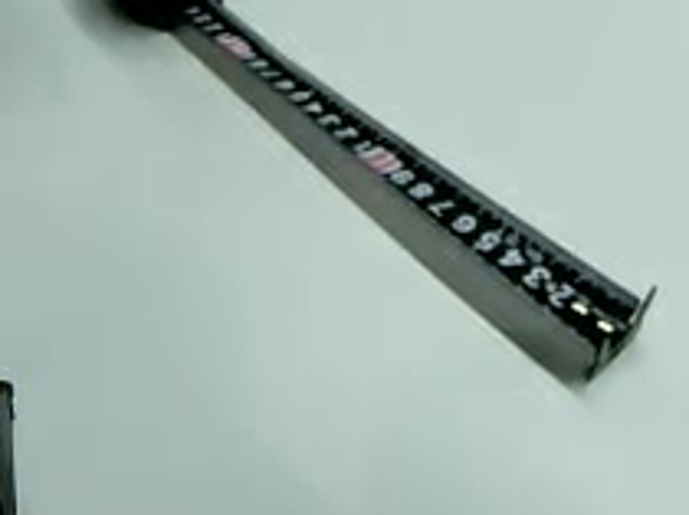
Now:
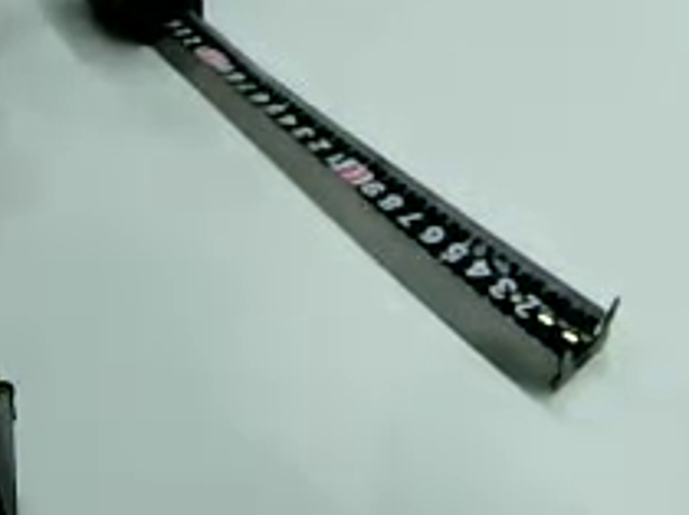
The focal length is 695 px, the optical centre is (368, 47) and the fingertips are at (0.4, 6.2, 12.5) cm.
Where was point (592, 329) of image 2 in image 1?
[627, 319]
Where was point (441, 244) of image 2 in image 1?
[473, 233]
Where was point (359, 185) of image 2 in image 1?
[387, 173]
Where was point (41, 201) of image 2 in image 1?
[49, 191]
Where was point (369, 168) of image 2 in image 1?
[397, 156]
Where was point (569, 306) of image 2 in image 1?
[604, 296]
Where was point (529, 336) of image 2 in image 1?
[565, 325]
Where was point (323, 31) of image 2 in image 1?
[344, 18]
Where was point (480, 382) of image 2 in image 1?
[510, 372]
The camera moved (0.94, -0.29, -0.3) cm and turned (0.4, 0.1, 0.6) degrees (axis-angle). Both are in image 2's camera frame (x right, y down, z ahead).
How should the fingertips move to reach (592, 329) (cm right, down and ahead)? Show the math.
In image 1: (627, 319)
Lens distortion: too large to triangulate
Depth by eye ≈ 17.8 cm
Right of the camera ≈ 6.3 cm
Down from the camera ≈ 8.0 cm
From the fingertips = (right, down, depth) - fingertips = (6.3, 8.0, 17.8) - (0.4, 6.2, 12.5) = (5.9, 1.8, 5.3) cm
Between the fingers? no
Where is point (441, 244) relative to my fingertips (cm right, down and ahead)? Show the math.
In image 1: (473, 233)
Lens distortion: small
With the camera's turn undone = (473, 233) rotated by (-0.4, -0.1, -0.6) degrees = (474, 237)
Disparity in x = 474 - 441 = 33 px
Pixels from centre = 474 - 368 = 106 px
Depth = (focal length * move right - pixels from centre * move ahead) / disparity = (695 * 0.94 - 106 * (-0.3)) / 33 = (653.3 - (-31.8)) / 33 = 685.1 / 33 = 20.8 cm
Right of the camera ≈ 2.2 cm
Down from the camera ≈ 6.1 cm
From the fingertips = (right, down, depth) - fingertips = (2.2, 6.1, 20.8) - (0.4, 6.2, 12.5) = (1.8, -0.1, 8.3) cm
Between the fingers? no
